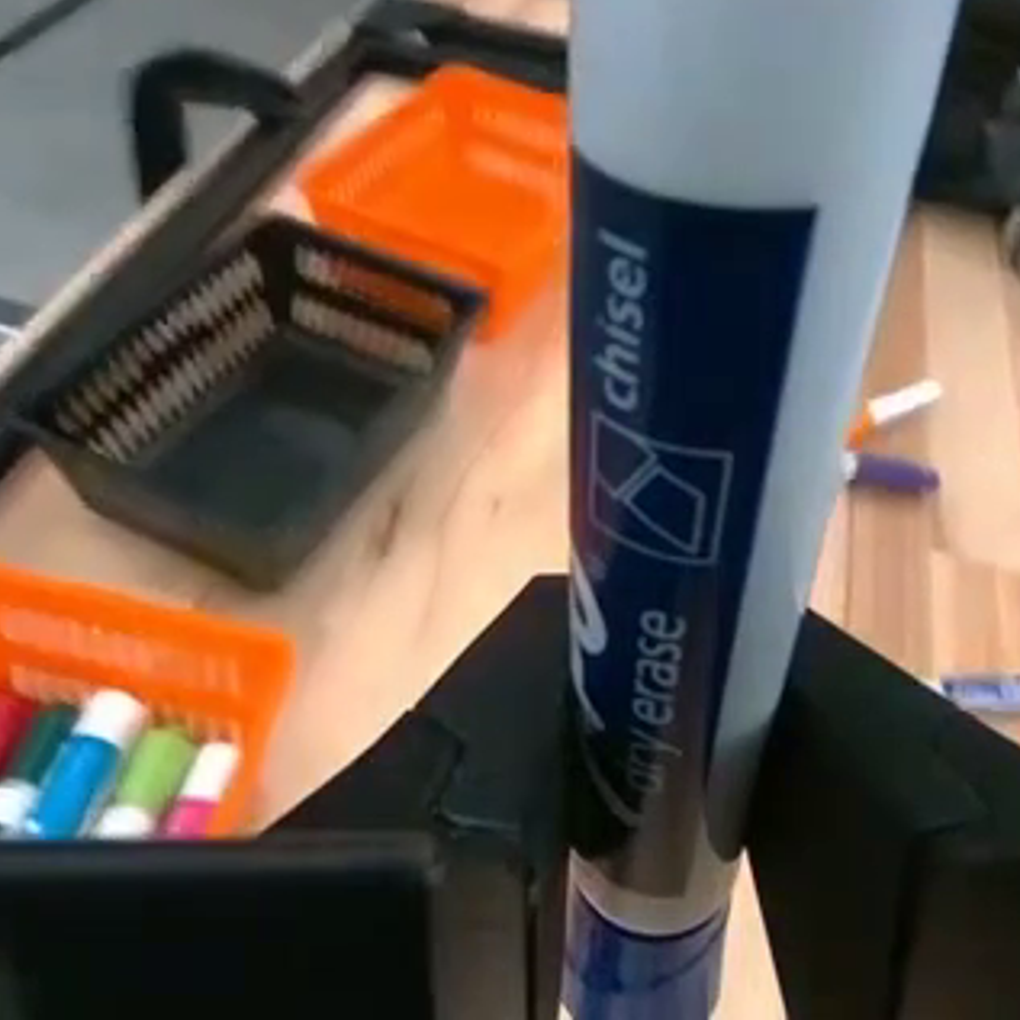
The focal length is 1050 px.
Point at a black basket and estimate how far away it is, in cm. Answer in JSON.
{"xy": [226, 423], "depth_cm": 43.1}
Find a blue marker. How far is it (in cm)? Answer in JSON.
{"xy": [114, 712], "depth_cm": 30.6}
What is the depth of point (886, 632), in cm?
39.6
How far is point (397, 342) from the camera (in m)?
0.453
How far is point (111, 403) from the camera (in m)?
0.391
